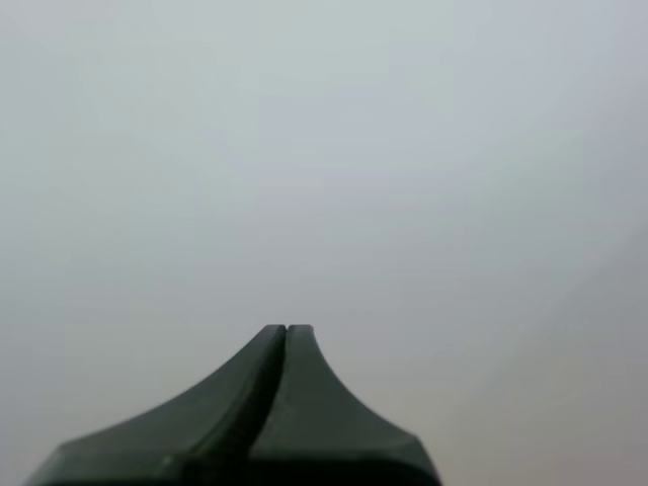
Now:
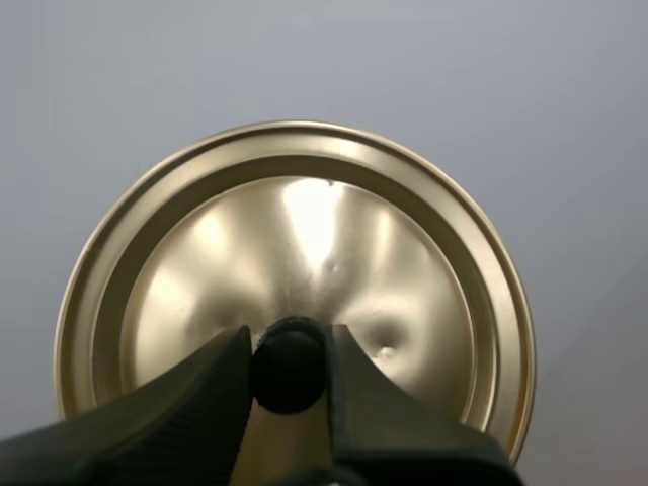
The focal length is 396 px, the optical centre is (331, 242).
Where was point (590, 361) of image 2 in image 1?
[612, 303]
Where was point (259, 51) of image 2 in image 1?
out of view
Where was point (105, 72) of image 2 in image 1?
out of view
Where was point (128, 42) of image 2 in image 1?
out of view
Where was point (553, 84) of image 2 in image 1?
[568, 27]
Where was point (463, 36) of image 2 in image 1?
out of view
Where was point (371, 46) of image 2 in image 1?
out of view
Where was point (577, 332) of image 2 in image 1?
[596, 263]
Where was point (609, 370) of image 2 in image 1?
[634, 319]
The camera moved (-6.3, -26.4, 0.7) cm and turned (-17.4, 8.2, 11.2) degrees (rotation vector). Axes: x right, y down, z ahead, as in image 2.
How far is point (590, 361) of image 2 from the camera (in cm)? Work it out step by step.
Match in image 1: (612, 303)
Lens distortion: small
Without the rotation = (612, 303) rotated by (17.4, -8.2, -11.2) degrees = (533, 135)
Disparity in y = 135 - 361 = -226 px
Pixels from centre = 135 - 242 = -107 px
Depth = (focal length · move down - pixels from centre · move ahead) / disparity = (396 · (-26.4) - (-107) · 0.7) / (-226) = (-10454.4 - (-74.9)) / (-226) = -10379.5 / (-226) = 45.9 cm
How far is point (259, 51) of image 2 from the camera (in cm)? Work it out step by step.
Match in image 1: out of view, so can't triangulate
Estimated depth ≈ 36.2 cm
